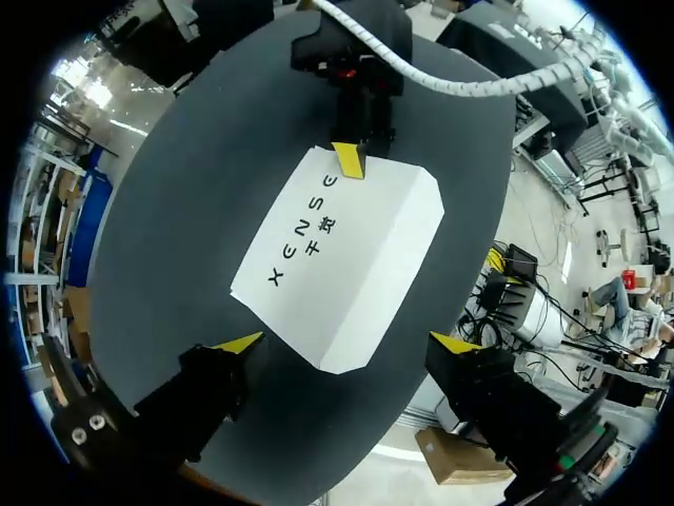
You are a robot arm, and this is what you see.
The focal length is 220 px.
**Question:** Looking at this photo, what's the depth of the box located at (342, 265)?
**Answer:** The depth is 7.1 inches.

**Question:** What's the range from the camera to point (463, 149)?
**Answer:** That's 11.5 inches.

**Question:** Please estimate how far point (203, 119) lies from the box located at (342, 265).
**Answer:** 15.3 inches or so.

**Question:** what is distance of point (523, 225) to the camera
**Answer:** About 42.5 inches from the camera.

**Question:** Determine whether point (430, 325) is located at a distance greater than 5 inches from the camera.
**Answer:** Yep

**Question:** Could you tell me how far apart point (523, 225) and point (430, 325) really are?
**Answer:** Around 52.9 inches, point to point.

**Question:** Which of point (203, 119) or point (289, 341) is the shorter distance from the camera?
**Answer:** The closer one is point (289, 341).

